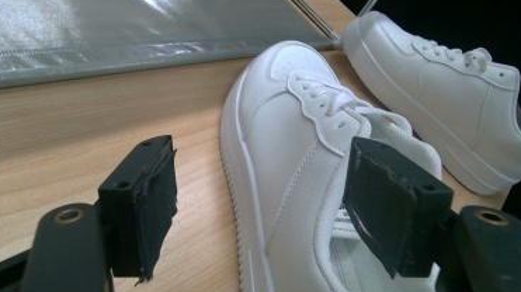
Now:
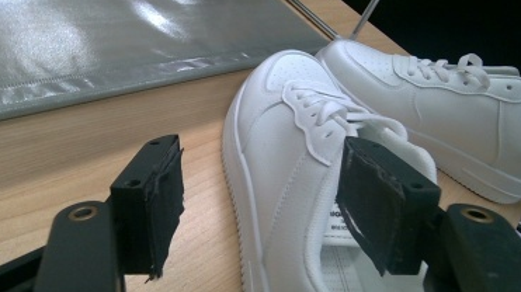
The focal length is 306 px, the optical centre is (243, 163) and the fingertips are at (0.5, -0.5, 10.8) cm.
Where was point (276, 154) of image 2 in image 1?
[282, 143]
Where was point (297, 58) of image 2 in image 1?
[299, 49]
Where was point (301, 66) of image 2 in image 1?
[303, 58]
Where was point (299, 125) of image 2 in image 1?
[308, 115]
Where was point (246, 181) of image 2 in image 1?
[247, 169]
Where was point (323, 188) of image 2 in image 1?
[336, 178]
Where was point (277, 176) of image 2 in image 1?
[283, 165]
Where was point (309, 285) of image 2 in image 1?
[320, 275]
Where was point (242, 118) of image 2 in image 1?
[243, 106]
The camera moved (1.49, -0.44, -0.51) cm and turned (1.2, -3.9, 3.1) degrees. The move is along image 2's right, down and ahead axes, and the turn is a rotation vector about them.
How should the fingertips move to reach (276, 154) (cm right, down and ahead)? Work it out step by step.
In image 1: (282, 143)
Lens distortion: small
Corrected for the turn = (282, 143) rotated by (-1.2, 3.9, -3.1) degrees = (302, 147)
Parallax in x = 302 − 276 = 26 px
Pixels from centre = 302 − 243 = 59 px
Depth = (focal length × move right − pixels from centre × move ahead) / parallax = (306 × 1.49 − 59 × (-0.51)) / 26 = (455.94 − (-30.09)) / 26 = 486.03 / 26 = 18.7 cm
Right of the camera = (x − centre x) × depth / focal length = (276 − 243) × 18.7 / 306 = 2.0 cm
Down from the camera = (y − centre y) × depth / focal length = (154 − 163) × 18.7 / 306 = -0.5 cm
From the fingertips = (right, down, depth) − fingertips = (2.0, -0.5, 18.7) − (0.5, -0.5, 10.8) = (1.5, 0.0, 7.9) cm
Is that point where the fingertips would close? no
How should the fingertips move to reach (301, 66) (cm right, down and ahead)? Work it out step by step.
In image 1: (303, 58)
Lens distortion: small
Corrected for the turn = (303, 58) rotated by (-1.2, 3.9, -3.1) degrees = (319, 60)
Parallax in x = 319 − 301 = 18 px
Pixels from centre = 319 − 243 = 76 px
Depth = (focal length × move right − pixels from centre × move ahead) / parallax = (306 × 1.49 − 76 × (-0.51)) / 18 = (455.94 − (-38.76)) / 18 = 494.7 / 18 = 27.5 cm
Right of the camera = (x − centre x) × depth / focal length = (301 − 243) × 27.5 / 306 = 5.2 cm
Down from the camera = (y − centre y) × depth / focal length = (66 − 163) × 27.5 / 306 = -8.7 cm
From the fingertips = (right, down, depth) − fingertips = (5.2, -8.7, 27.5) − (0.5, -0.5, 10.8) = (4.7, -8.2, 16.7) cm
Is that point where the fingertips would close? no
